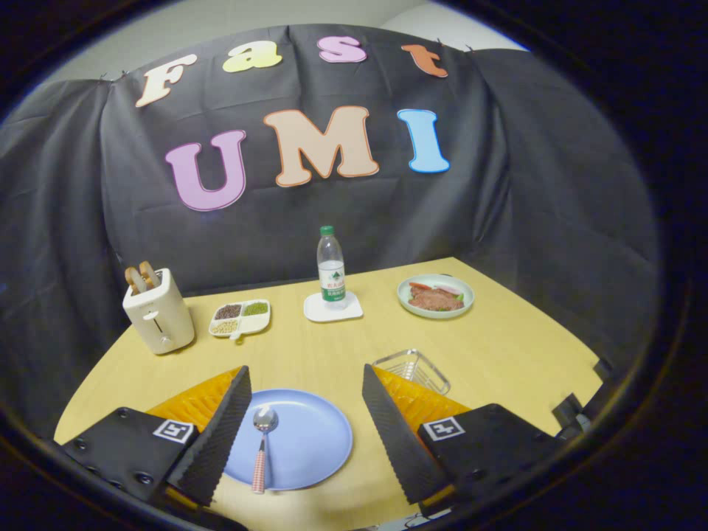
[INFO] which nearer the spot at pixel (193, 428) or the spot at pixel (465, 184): The spot at pixel (193, 428)
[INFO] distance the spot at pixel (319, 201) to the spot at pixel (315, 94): 443 mm
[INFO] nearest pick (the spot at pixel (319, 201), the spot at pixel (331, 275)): The spot at pixel (331, 275)
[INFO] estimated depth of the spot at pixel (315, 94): 600 mm
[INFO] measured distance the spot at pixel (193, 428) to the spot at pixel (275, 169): 781 mm
